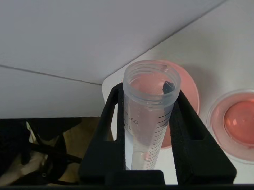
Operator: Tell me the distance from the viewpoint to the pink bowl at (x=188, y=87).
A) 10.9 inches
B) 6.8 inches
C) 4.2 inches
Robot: A
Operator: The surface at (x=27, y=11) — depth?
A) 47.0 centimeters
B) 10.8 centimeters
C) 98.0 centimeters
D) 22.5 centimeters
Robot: D
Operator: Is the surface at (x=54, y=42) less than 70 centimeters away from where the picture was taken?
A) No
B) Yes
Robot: B
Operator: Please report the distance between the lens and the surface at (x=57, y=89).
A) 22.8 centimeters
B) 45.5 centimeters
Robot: B
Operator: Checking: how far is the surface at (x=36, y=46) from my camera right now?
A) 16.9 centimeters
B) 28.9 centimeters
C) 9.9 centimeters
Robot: B
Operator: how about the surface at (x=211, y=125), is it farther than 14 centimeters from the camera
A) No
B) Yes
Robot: B
